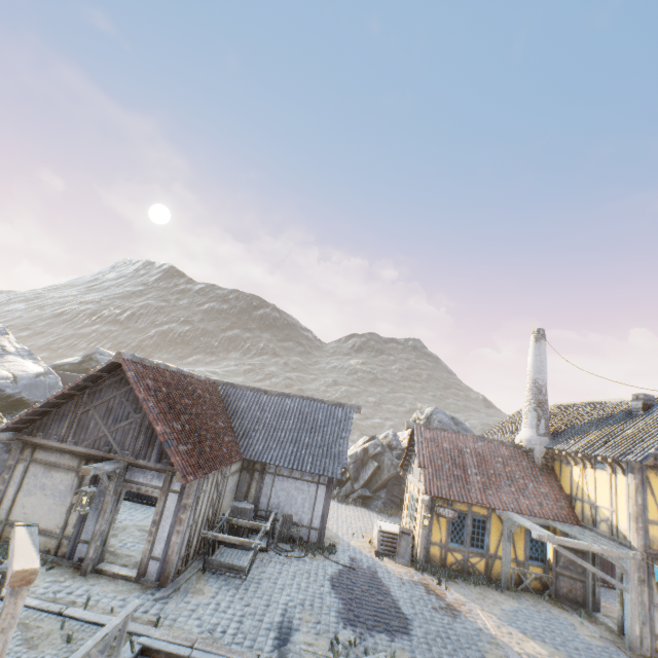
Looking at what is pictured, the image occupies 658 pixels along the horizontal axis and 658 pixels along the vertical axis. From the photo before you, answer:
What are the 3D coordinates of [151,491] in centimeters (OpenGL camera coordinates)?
(-523, -481, -971)

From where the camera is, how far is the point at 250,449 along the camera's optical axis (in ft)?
47.4

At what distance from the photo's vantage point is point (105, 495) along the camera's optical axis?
9719 mm

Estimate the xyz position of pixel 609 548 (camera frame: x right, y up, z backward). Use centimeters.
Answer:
(959, -751, -1126)

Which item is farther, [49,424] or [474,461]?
[474,461]

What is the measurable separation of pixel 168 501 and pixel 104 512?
1.69 m

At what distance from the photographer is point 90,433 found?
996 cm

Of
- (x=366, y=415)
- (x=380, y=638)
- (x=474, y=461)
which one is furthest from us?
(x=366, y=415)

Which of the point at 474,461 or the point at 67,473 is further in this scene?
the point at 474,461

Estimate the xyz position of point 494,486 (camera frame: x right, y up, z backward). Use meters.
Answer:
(7.51, -7.18, -14.98)

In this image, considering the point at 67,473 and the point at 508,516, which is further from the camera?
the point at 508,516

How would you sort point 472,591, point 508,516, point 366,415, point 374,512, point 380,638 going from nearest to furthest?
point 380,638, point 472,591, point 508,516, point 374,512, point 366,415

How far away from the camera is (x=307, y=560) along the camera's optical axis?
1249 cm

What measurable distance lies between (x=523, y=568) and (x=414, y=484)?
5.21 metres

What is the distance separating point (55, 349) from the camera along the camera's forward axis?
79.8m

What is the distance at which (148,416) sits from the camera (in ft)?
32.8

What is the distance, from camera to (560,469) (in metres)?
15.6

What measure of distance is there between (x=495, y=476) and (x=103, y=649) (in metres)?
15.3

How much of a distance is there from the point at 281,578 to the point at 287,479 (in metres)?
4.10

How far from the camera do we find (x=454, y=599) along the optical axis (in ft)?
38.3

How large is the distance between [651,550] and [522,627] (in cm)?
514

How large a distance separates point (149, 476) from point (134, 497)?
6.99 m

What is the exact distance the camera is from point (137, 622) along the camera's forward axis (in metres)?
7.66
